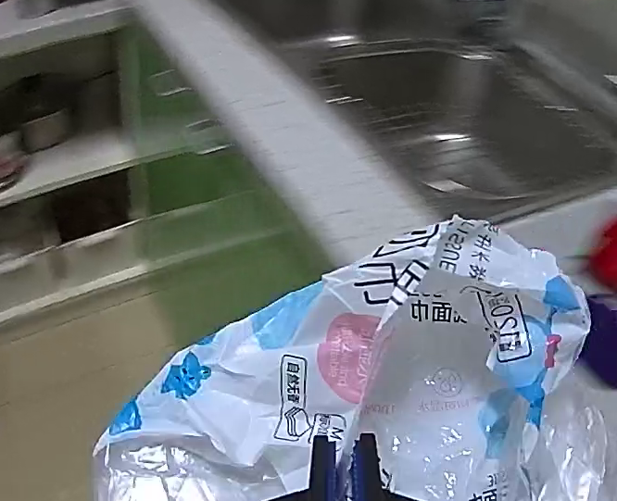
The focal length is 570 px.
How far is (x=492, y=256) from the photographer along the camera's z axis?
0.399ft

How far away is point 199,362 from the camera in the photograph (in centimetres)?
13.9

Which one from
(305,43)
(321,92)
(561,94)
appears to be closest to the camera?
(321,92)

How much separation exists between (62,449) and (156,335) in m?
0.37

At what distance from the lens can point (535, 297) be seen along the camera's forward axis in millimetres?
120

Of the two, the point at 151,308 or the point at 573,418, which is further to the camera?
the point at 151,308

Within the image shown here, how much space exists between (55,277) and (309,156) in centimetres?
99.5

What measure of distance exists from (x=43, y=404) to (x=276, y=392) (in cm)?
126.3

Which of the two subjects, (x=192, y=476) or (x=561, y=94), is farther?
(x=561, y=94)

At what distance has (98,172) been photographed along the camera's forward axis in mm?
1151

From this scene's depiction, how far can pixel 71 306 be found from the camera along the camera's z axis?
1.35m

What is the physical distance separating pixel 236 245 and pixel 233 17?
1.085 feet

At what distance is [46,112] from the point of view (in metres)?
1.14

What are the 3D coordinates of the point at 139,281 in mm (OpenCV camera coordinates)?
(-431, 74, 1410)

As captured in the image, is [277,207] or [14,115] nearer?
[277,207]

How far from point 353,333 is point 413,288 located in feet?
0.05

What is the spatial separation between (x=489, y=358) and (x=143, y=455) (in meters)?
0.09

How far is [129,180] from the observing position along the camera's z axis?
131.7 cm

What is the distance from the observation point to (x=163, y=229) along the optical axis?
1.09 m

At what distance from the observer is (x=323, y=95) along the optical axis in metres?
0.59

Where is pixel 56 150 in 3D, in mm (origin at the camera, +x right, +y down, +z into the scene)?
(-560, -233, 1177)

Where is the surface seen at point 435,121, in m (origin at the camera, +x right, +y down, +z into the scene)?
(0.183, -0.190, 0.804)

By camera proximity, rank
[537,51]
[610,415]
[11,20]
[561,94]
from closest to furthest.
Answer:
[610,415]
[561,94]
[537,51]
[11,20]
